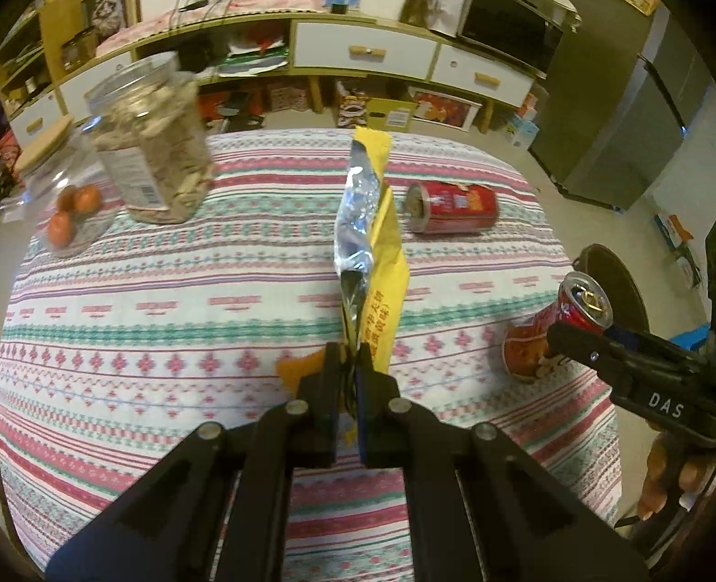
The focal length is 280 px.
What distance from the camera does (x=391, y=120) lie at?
852mm

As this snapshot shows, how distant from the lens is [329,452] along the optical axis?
6.3 cm

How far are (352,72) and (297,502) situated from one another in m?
1.038

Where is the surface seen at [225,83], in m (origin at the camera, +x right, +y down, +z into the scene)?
(-0.438, -0.696, 0.675)

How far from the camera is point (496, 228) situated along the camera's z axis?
0.947 ft

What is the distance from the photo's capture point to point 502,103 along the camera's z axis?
873mm

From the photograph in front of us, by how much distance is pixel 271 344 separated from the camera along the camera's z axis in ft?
0.625

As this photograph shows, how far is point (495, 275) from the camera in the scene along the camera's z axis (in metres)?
0.256

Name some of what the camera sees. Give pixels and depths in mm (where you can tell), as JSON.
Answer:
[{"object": "yellow snack wrapper", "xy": [375, 269]}, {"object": "tabletop", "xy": [177, 315], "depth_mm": 183}]

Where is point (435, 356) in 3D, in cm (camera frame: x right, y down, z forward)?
(6.1, 5.1, 21.0)

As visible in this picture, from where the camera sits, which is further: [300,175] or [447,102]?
[447,102]

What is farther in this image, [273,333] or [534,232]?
[534,232]

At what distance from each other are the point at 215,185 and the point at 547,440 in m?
0.405

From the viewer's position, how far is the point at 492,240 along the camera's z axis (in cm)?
27.8

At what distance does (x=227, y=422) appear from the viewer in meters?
0.158

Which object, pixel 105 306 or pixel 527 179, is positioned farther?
pixel 527 179

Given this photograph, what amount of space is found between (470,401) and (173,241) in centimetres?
28.7

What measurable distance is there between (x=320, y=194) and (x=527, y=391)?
0.270 metres
